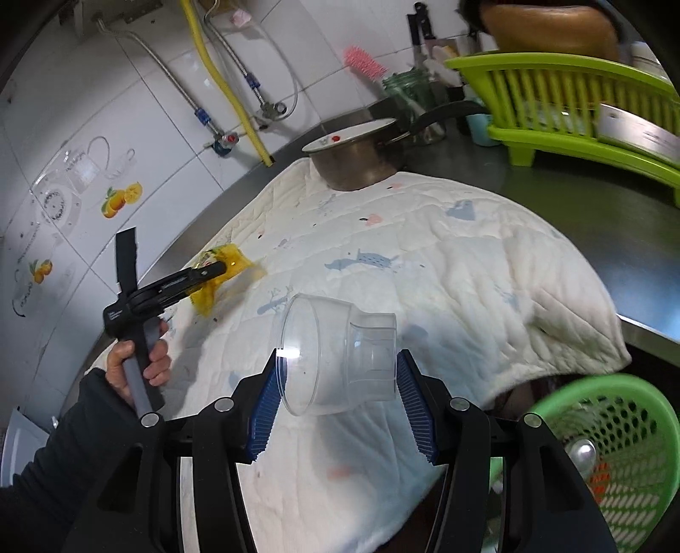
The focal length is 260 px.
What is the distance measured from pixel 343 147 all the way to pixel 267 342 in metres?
0.32

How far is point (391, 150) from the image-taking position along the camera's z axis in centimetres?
39.7

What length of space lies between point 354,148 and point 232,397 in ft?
1.33

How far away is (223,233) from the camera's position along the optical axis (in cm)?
50.1

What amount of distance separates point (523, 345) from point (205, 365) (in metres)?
0.38

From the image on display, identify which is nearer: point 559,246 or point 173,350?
point 559,246

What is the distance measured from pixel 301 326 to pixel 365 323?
3.2cm

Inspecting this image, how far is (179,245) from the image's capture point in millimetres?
454

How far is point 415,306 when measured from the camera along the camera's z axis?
22.2 cm

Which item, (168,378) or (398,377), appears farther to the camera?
(168,378)

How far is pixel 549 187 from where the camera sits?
0.785ft

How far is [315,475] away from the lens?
0.16m

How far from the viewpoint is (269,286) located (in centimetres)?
36.2

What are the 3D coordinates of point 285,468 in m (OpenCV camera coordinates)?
(-0.043, 0.145, 0.172)

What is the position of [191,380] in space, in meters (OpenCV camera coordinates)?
(-0.205, 0.127, 0.307)

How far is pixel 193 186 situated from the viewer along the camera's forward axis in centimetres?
45.6

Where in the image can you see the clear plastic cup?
(336, 355)

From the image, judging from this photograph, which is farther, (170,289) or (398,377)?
(170,289)
